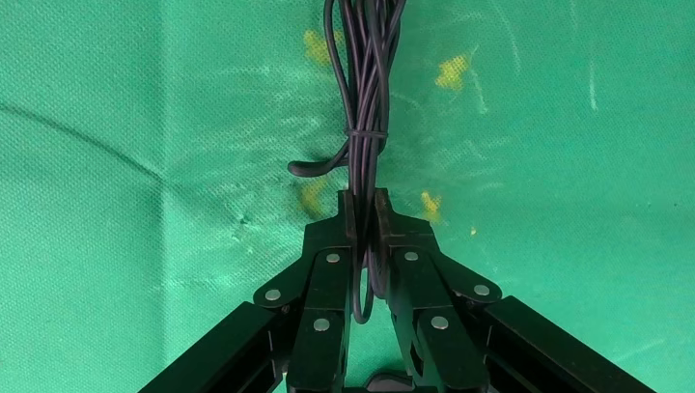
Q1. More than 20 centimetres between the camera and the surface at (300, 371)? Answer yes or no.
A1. No

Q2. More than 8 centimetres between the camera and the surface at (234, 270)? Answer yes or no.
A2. Yes

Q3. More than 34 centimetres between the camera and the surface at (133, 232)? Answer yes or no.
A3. No

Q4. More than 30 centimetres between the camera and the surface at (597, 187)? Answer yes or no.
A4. No

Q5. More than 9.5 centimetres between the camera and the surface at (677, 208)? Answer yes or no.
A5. Yes

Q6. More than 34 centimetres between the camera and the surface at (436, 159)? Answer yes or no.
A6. No

